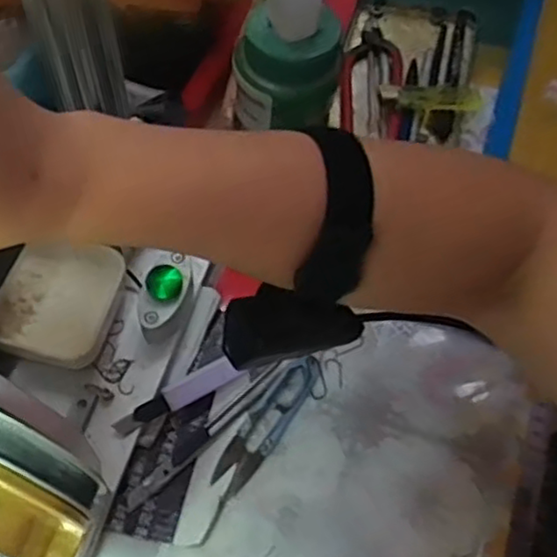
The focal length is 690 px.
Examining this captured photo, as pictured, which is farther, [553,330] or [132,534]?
[132,534]

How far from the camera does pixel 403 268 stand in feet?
1.013

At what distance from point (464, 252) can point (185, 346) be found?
0.662 ft

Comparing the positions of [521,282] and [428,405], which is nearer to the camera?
[521,282]

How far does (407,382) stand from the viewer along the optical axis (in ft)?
1.461

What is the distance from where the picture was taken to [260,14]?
1.269 feet

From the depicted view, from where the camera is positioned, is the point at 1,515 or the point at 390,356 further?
the point at 390,356

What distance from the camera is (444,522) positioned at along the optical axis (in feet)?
1.321

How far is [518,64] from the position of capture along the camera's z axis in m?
0.538

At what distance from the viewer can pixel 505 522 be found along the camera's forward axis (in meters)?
0.409

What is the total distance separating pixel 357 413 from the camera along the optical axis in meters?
0.434

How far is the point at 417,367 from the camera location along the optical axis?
45.0cm

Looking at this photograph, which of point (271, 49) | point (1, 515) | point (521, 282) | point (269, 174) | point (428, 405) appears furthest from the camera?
point (428, 405)

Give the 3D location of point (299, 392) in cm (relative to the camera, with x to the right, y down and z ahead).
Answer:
(1.0, 7.0, 43.5)

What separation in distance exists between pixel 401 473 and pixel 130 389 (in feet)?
0.546

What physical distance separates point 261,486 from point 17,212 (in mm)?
246

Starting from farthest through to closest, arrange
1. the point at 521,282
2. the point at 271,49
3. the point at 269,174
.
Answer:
the point at 271,49 > the point at 521,282 > the point at 269,174

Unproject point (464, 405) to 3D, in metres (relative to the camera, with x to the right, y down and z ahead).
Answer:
(0.108, 0.076, 0.436)

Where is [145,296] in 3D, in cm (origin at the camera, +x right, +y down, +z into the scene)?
(-8.3, 1.1, 41.4)

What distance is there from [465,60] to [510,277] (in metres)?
0.304

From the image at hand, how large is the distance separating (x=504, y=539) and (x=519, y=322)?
154 mm

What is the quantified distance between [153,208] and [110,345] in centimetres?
18.0

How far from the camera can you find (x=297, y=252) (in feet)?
0.992
